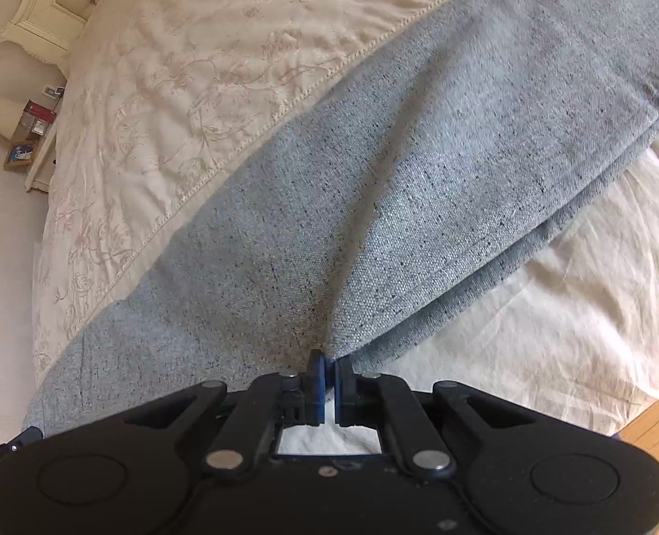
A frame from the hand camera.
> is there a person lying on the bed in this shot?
No, nobody is visible on the bed.
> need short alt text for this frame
A black gripper holds a speckled grey cloth over a bed with cream bedding.
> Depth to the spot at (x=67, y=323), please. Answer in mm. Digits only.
434
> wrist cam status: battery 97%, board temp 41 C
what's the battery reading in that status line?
97%
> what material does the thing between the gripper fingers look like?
woven fabric
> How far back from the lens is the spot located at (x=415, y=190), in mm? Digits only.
156
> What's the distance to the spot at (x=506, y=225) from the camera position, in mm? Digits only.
144
